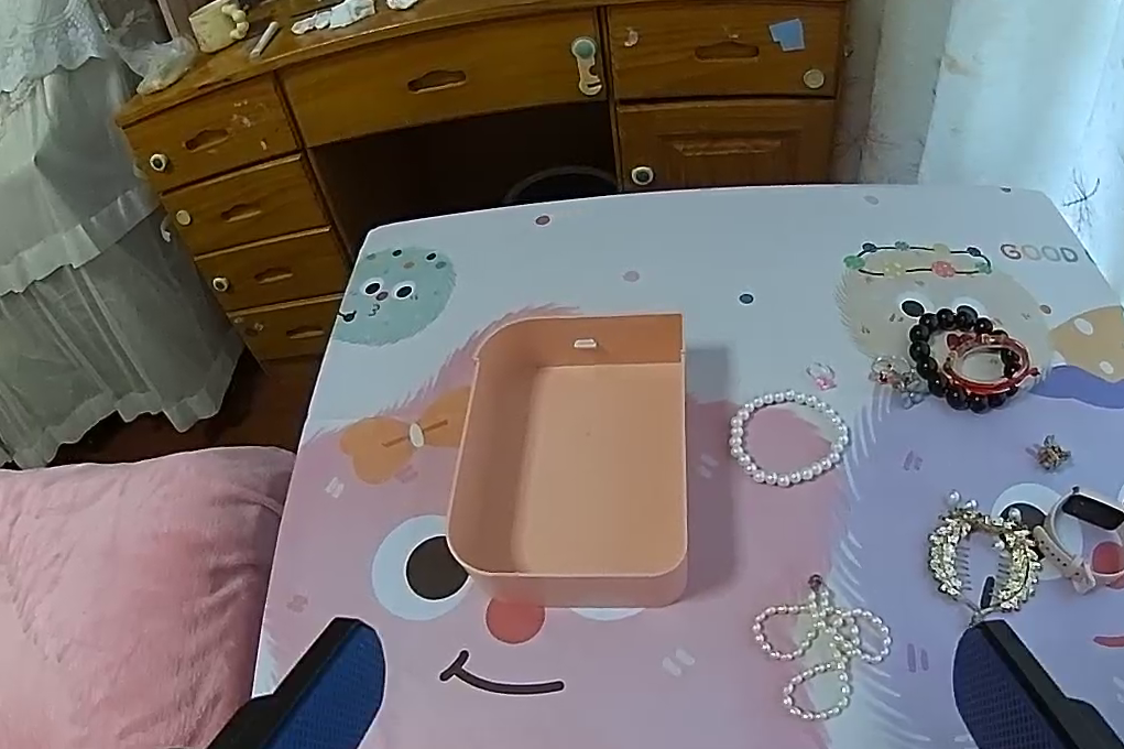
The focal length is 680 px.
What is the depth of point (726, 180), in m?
1.020
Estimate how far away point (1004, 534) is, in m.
0.367
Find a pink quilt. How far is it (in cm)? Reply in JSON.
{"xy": [111, 574], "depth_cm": 51.0}
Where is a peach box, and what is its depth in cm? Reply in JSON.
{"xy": [569, 489], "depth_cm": 40.5}
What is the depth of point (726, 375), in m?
0.452
